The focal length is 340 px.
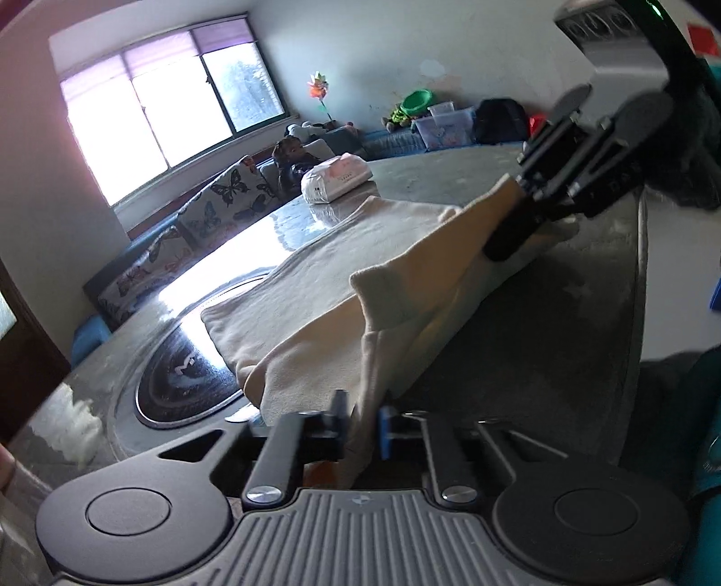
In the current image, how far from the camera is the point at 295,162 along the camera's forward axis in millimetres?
1892

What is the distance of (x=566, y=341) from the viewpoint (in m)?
0.17

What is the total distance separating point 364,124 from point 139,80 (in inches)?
80.60

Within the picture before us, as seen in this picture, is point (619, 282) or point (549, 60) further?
point (549, 60)

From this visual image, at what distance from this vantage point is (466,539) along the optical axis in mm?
45

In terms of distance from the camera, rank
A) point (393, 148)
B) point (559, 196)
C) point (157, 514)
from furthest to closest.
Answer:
point (393, 148)
point (559, 196)
point (157, 514)

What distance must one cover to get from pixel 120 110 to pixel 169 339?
2758 millimetres

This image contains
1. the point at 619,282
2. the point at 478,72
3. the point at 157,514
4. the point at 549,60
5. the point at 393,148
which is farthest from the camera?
the point at 393,148

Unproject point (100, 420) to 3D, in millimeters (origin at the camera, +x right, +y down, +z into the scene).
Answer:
(-298, 118, 280)

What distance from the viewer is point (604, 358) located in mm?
147

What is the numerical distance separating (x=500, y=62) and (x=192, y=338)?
228.6 cm

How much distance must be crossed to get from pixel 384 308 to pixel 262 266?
1.084 feet

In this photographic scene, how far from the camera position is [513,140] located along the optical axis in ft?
5.45

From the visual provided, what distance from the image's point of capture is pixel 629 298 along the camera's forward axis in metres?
0.17

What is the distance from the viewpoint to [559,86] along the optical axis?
1.40m

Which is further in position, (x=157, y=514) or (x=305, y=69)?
(x=305, y=69)

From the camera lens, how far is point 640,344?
14.2cm

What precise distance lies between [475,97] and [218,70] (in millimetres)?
2299

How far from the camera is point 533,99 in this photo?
1574mm

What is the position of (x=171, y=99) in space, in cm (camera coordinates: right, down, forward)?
(-163.3, -186.4, 206.4)

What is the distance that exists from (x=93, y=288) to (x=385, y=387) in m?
1.93

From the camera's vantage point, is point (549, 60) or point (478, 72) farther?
point (478, 72)

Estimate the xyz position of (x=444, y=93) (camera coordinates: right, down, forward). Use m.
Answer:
(0.578, -1.573, 1.923)
